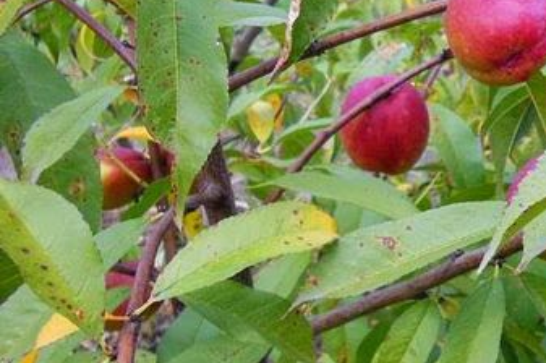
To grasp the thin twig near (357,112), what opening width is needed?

Approximately 0.5 centimeters.

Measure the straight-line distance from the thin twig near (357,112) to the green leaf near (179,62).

Approximately 20.3 centimeters.

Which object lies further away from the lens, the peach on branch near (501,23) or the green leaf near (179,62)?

The peach on branch.

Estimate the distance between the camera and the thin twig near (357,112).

Approximately 77.9 centimeters.

